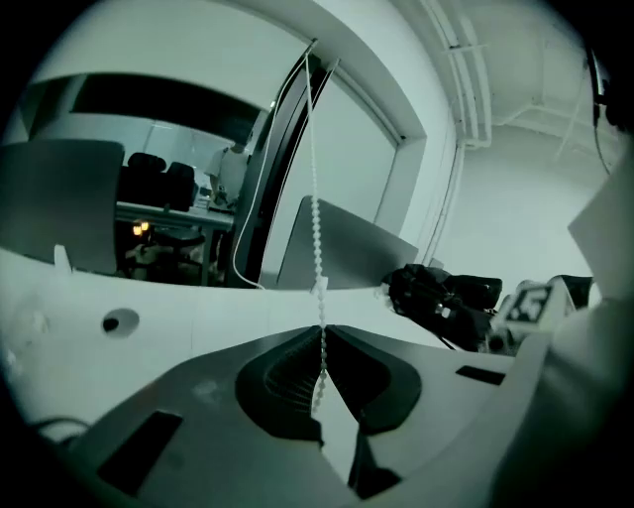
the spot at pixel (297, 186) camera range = 60.1 cm
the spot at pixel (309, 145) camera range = 55.8 cm
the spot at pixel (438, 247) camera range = 149.9 cm
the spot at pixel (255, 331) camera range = 22.9 cm
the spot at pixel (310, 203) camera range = 31.4 cm
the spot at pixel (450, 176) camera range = 137.2 cm
